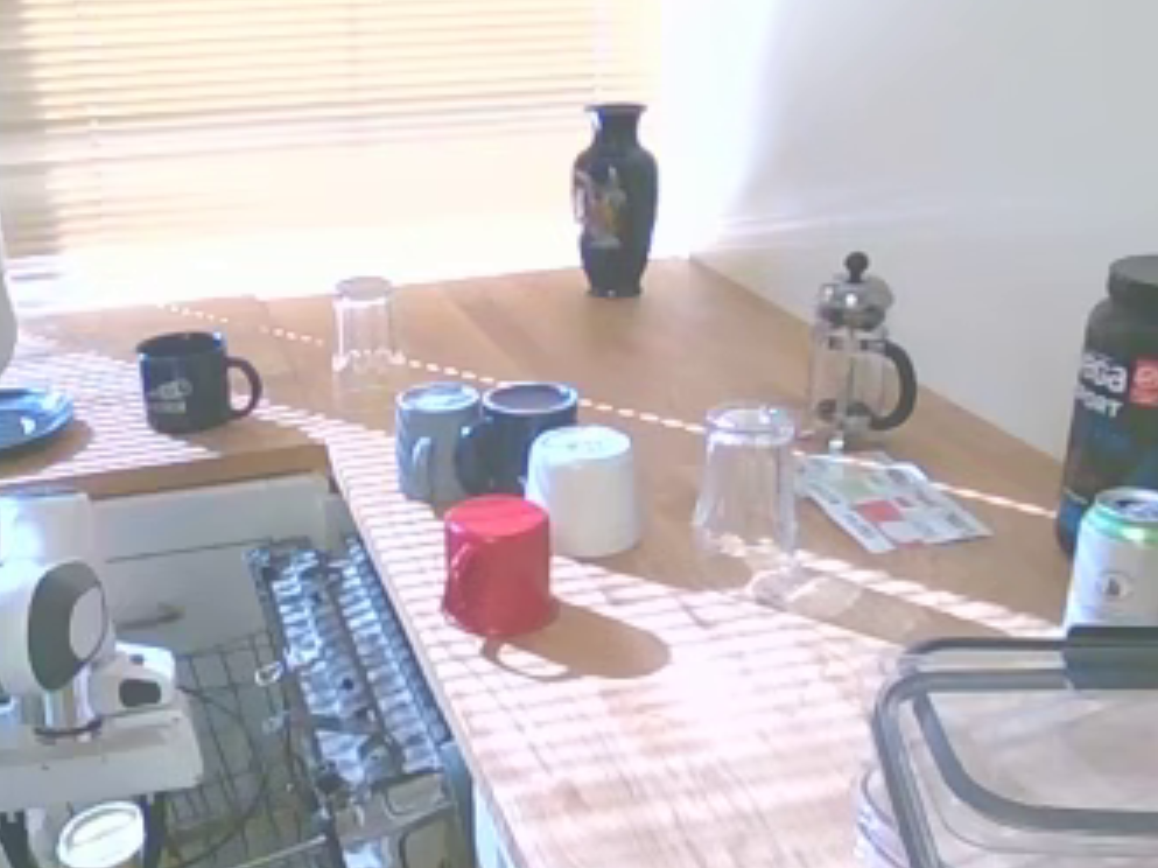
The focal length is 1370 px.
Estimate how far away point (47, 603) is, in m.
0.92
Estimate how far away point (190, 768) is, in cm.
108.5
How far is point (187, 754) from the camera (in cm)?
108.0
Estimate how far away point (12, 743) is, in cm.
106.2
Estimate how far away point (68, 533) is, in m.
0.99
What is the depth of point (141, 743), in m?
1.07
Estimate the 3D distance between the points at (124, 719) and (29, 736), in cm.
7.6
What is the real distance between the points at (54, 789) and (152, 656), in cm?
12.9
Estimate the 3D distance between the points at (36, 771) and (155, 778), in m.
0.09
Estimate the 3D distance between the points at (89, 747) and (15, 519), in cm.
20.4
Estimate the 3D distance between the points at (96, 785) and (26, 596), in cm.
22.7
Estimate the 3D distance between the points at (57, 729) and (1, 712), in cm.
5.0
